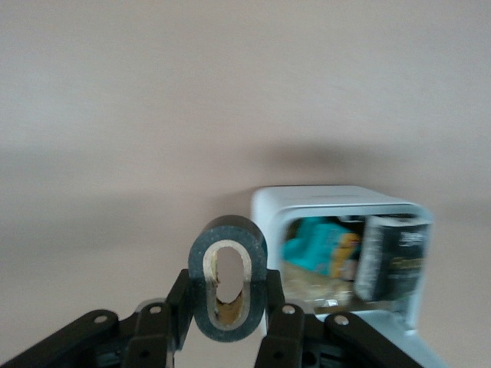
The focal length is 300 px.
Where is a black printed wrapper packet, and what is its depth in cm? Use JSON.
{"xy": [394, 241], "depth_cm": 25.2}
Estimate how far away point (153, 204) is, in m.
0.34
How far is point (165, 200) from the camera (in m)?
0.34
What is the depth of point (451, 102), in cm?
37.3
